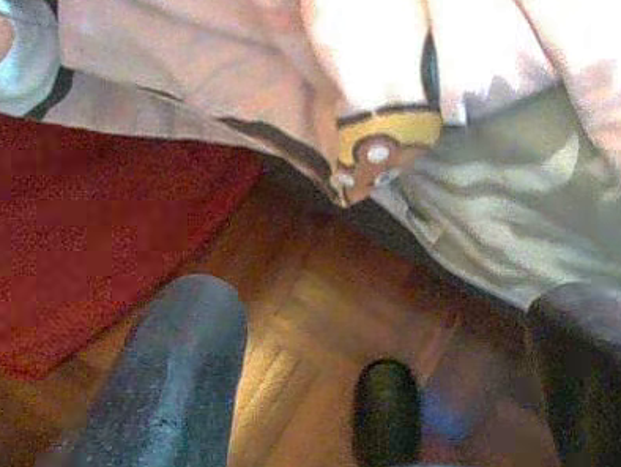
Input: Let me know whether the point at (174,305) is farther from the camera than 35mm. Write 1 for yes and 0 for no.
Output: 1
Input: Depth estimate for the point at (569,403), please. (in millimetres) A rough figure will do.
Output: 86mm
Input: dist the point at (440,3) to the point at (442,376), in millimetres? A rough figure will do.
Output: 511mm
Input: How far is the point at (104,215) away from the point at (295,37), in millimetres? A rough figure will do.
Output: 314mm
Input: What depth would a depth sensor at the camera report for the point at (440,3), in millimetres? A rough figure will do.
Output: 211mm
